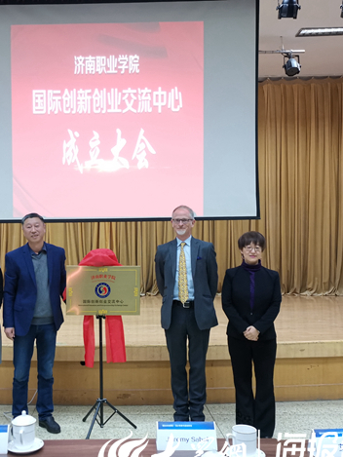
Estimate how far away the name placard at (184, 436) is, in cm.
185.1
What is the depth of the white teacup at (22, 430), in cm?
185.1
